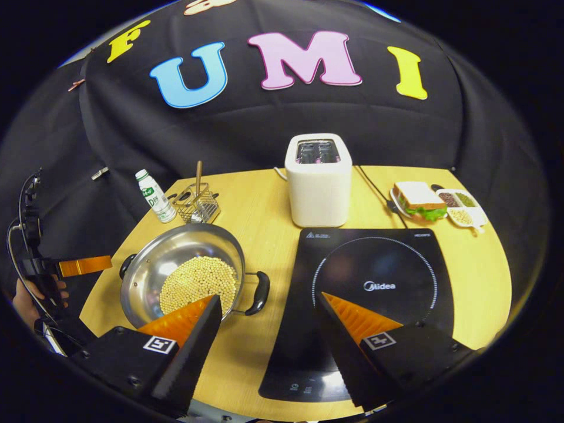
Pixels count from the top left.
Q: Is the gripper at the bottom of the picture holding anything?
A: No, its jaws are open with nothing between them.
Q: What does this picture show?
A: A wide-angle view from a gripper shows a wooden table with kitchen items on it, in front of a black cloth backdrop with colourful letters.
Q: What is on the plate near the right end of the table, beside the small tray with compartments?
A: A sandwich with lettuce.
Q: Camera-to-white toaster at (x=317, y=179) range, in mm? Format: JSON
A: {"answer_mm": 329}
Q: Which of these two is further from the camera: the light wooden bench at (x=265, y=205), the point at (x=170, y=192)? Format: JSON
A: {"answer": "point at (x=170, y=192)"}
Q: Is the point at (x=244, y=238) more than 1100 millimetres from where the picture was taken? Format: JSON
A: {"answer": false}
